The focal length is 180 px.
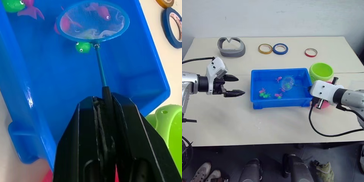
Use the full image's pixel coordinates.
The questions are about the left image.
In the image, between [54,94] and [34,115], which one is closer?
[34,115]

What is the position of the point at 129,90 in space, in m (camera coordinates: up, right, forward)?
(0.001, 0.060, 0.290)

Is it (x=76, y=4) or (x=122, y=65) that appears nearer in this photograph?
(x=76, y=4)

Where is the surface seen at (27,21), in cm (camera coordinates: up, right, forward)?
(7.9, -7.1, 20.4)

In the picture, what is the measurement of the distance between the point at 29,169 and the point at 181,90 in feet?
1.31

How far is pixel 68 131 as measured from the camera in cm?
6.6

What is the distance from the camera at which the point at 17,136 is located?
18.3cm

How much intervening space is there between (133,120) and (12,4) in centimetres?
17.4

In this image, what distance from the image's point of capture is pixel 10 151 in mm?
183

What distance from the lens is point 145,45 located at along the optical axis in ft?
0.83

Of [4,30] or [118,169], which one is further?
[4,30]

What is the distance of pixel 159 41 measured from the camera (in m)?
0.43

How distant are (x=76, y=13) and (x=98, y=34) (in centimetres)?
3.9

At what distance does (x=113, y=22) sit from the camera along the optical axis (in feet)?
0.64

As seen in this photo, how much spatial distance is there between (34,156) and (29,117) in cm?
7.3

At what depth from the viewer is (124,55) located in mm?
276

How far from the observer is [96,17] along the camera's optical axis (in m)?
0.20
